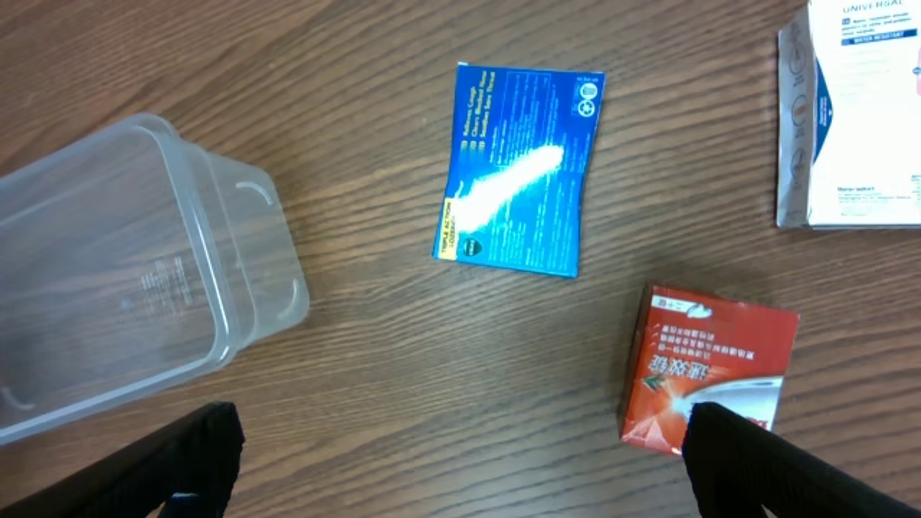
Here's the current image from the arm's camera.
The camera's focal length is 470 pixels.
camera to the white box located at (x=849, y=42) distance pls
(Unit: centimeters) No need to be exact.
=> ~22 cm
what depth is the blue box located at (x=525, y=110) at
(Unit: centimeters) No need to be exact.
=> ~25 cm
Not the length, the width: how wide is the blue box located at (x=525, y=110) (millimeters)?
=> ~74 mm
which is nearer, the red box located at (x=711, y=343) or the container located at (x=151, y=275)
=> The red box
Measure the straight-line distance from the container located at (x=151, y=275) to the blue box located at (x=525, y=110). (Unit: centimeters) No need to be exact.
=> ~30 cm
